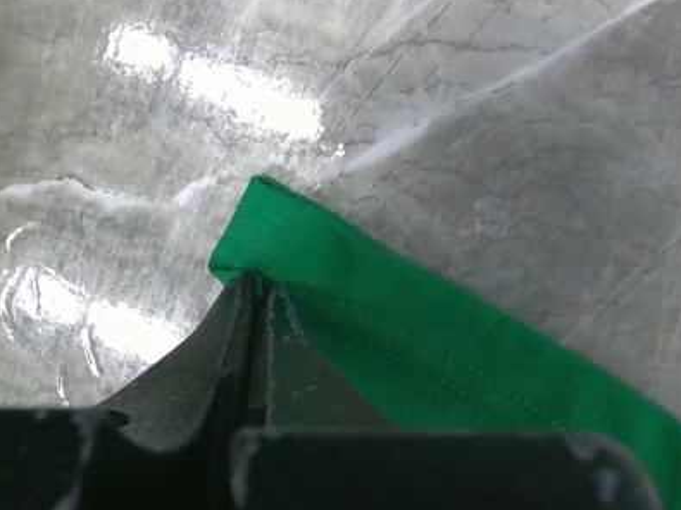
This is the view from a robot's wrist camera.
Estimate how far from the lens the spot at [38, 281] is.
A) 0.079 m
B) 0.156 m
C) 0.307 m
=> B)
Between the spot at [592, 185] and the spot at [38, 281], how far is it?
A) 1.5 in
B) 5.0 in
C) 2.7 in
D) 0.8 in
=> B)
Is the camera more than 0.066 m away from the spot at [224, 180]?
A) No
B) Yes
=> B)
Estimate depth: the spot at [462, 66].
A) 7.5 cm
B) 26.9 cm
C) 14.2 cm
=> C)
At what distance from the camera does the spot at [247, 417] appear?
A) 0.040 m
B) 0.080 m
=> B)
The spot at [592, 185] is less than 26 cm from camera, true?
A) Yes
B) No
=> A)
